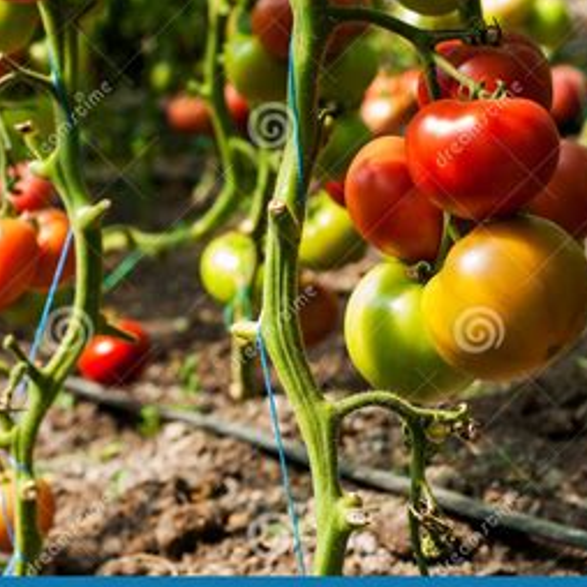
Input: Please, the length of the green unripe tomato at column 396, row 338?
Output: 6.7 cm
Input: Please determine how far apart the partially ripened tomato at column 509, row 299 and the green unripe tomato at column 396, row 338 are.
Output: 8.5 cm
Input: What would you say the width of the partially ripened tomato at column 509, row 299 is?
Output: 7.9 cm
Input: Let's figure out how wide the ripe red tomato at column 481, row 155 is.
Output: 6.8 cm
